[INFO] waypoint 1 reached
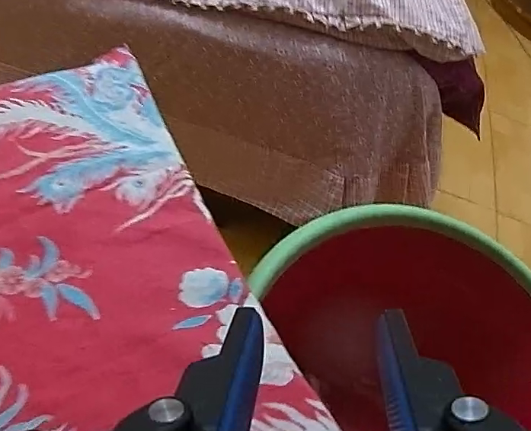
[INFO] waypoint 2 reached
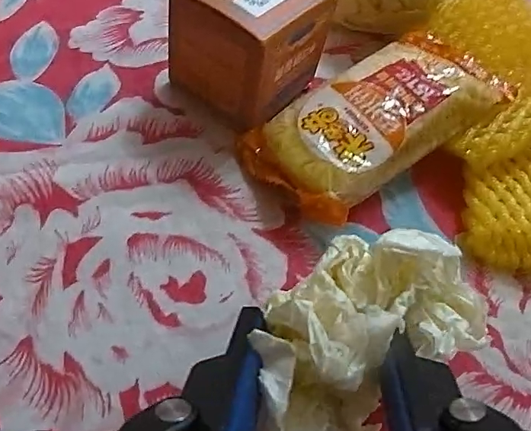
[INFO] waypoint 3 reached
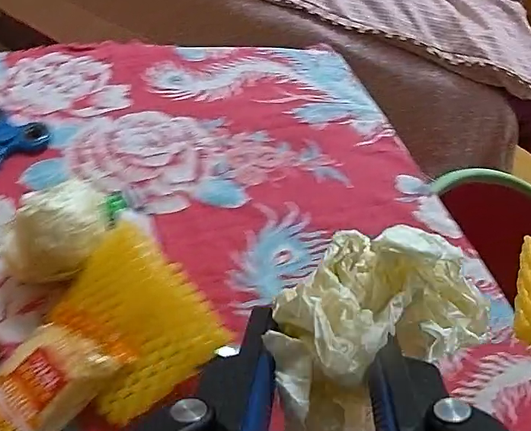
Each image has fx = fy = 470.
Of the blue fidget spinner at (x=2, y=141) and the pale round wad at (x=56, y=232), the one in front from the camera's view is the pale round wad.
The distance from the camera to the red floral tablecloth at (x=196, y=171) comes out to 34 centimetres.
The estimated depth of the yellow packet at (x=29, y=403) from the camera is 19 centimetres.
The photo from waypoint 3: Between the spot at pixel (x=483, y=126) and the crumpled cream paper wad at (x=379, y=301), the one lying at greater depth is the spot at pixel (x=483, y=126).
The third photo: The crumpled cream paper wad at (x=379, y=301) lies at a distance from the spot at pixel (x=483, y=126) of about 76 centimetres.
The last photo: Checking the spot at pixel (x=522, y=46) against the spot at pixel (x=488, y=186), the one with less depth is the spot at pixel (x=488, y=186).
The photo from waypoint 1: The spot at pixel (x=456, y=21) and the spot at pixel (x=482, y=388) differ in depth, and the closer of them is the spot at pixel (x=482, y=388).
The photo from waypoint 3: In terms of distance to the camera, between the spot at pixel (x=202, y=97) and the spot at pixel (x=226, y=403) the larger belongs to the spot at pixel (x=202, y=97).
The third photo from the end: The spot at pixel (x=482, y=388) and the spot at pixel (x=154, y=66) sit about 60 centimetres from each other.
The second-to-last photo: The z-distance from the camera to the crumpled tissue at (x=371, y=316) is 11 centimetres.
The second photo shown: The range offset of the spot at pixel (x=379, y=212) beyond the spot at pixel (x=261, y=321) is 5 centimetres.
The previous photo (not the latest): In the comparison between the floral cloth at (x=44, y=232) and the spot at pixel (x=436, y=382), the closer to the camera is the spot at pixel (x=436, y=382).
